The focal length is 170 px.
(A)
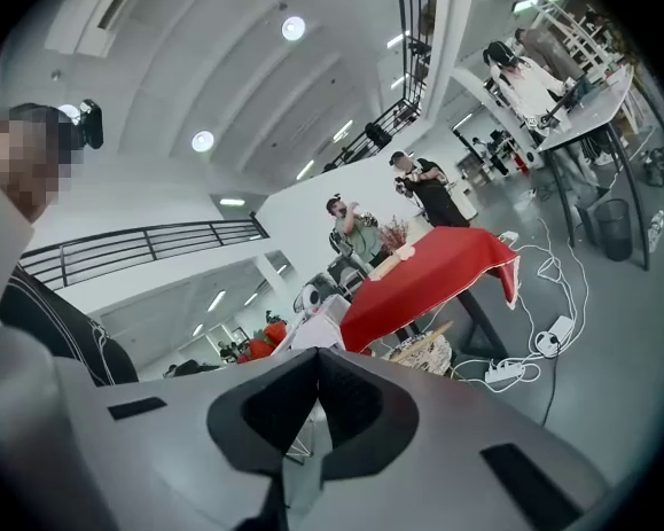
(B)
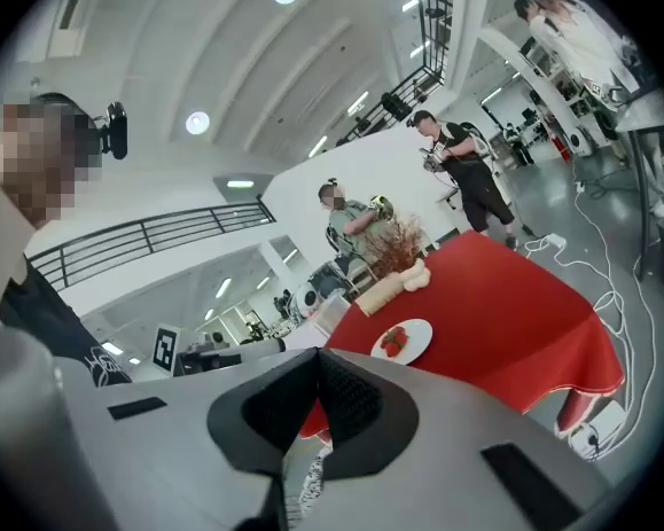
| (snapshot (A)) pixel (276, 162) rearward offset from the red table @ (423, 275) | 5.24 m |
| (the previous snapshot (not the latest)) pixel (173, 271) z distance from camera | 2.20 m |
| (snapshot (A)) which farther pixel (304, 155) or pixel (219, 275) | pixel (304, 155) |
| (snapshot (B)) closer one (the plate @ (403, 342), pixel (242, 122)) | the plate @ (403, 342) |
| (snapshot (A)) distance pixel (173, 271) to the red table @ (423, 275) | 3.34 m |
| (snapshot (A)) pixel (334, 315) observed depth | 1.95 m |
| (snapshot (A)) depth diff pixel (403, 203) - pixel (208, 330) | -1.86 m |
